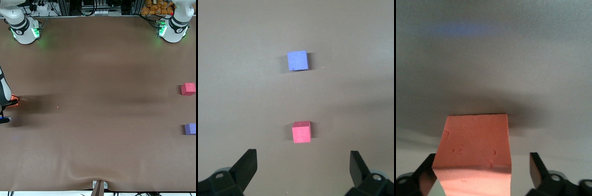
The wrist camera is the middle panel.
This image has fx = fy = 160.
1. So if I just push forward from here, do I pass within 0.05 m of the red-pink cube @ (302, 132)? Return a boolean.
false
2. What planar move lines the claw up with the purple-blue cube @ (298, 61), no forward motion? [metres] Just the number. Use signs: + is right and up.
(-0.040, 0.156)
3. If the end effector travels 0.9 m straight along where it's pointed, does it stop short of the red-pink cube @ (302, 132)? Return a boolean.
false
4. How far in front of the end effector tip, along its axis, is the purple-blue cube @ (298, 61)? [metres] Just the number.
0.361
